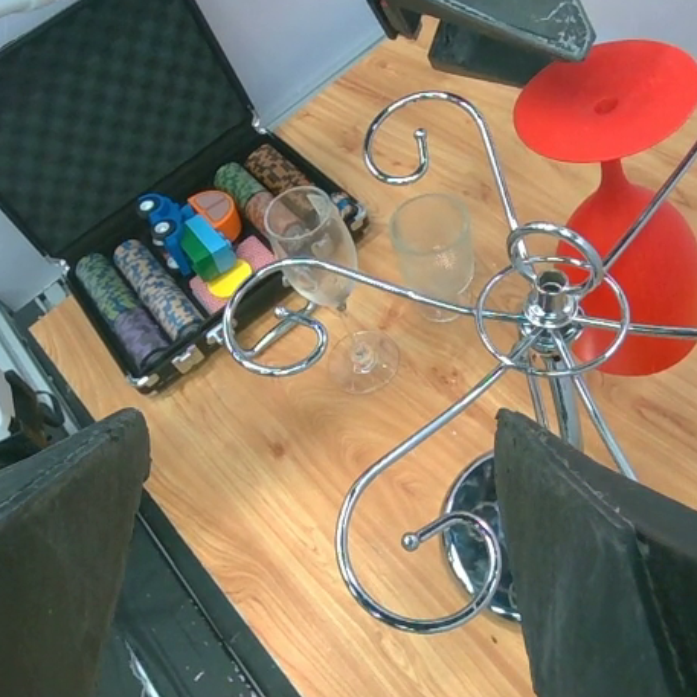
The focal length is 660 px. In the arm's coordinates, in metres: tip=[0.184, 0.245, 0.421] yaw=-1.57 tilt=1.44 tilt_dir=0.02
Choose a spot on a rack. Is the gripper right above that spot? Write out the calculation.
Rack: pixel (549, 319)
Where the gripper would land: (456, 654)
Error right in the image ≈ 0.067 m
Error up in the image ≈ 0.074 m
Image right, in the arm's axes = (cos(yaw), sin(yaw)) = (cos(-1.57), sin(-1.57)) = (0.001, -1.000)
Image up, in the arm's axes = (-sin(yaw), cos(yaw)) = (1.000, 0.001)
Move = error right × image right + error up × image up = 0.067 × (0.001, -1.000) + 0.074 × (1.000, 0.001) = (0.074, -0.067) m
Goal = tip + move = (0.184, 0.245) + (0.074, -0.067) = (0.258, 0.178) m
Distance to move = √(0.074² + (-0.067)²) = 0.100 m
Lined up (within 0.02 m)? 0.100 ≥ 0.02, so no
